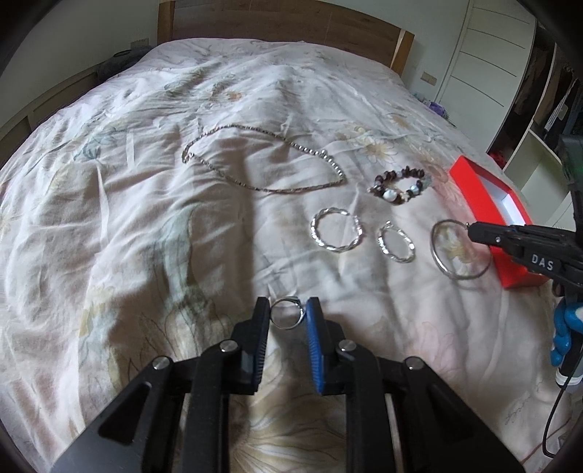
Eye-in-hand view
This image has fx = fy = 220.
the spot at (212, 67)-the spot at (261, 412) closer to camera: spot at (261, 412)
camera range to the spot at (366, 254) (inches): 6.4
estimated depth of the spot at (427, 413) (inches): 1.6
larger camera distance the spot at (163, 239) or the spot at (405, 266): spot at (405, 266)
estimated depth of the spot at (244, 360) (inches): 2.8
